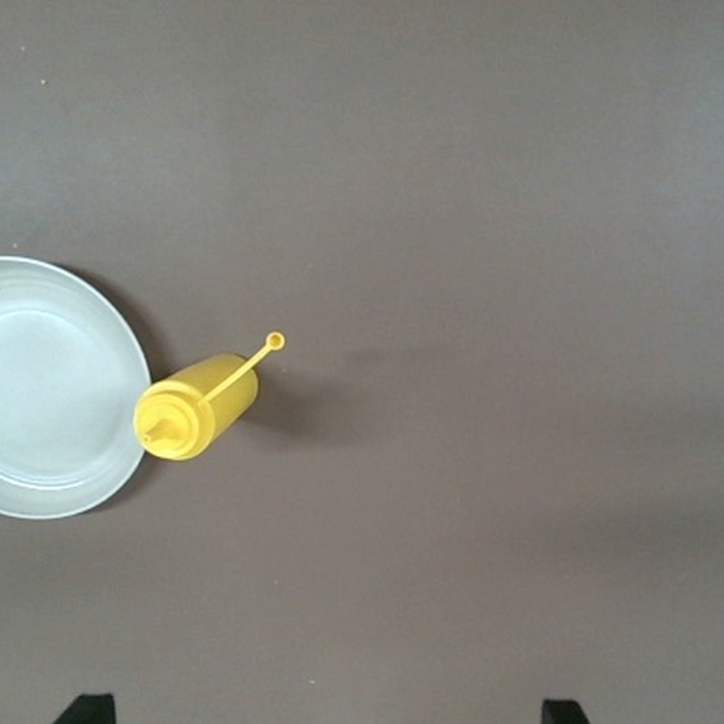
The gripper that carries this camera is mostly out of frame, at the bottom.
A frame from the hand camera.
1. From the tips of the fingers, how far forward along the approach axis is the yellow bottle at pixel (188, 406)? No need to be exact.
Close to 25 cm.
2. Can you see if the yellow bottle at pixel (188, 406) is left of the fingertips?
Yes.
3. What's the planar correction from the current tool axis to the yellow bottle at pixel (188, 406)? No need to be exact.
It's 10 cm left and 6 cm up in the gripper's frame.
